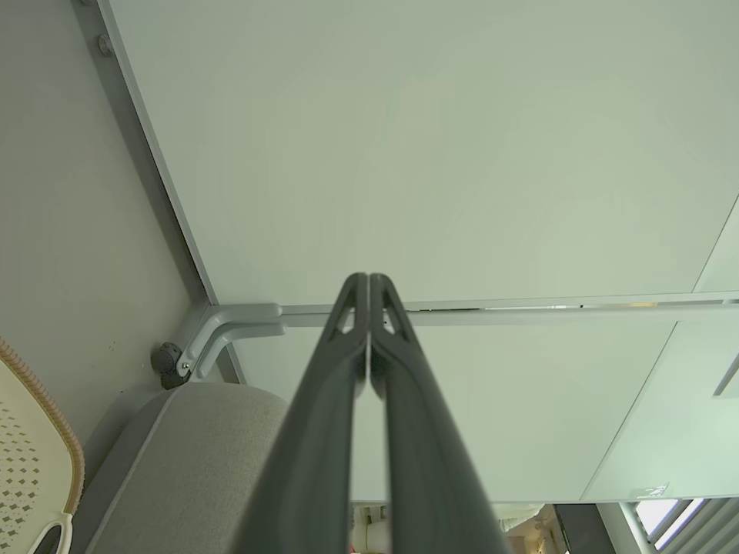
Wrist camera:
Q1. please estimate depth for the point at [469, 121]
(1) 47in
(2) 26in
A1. 2

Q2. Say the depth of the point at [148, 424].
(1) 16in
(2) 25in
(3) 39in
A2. 2

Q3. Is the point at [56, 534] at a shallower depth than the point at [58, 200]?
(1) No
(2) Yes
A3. 2

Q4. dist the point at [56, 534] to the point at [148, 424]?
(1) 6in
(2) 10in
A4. 2

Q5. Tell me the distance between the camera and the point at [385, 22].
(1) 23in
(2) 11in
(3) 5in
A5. 1

